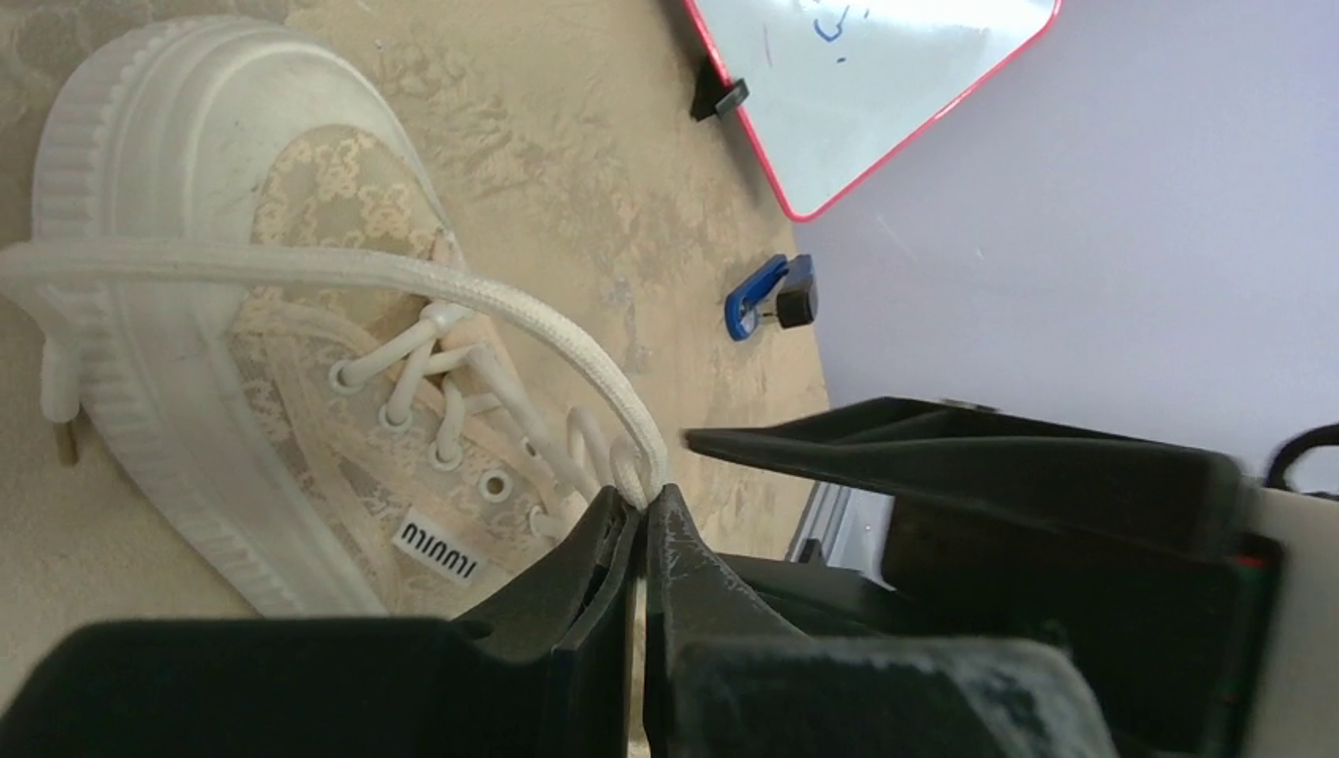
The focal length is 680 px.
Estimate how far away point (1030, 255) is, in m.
0.633
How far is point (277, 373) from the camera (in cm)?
15.5
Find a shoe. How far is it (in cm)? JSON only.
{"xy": [294, 493], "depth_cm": 16.0}
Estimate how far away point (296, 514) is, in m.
0.162
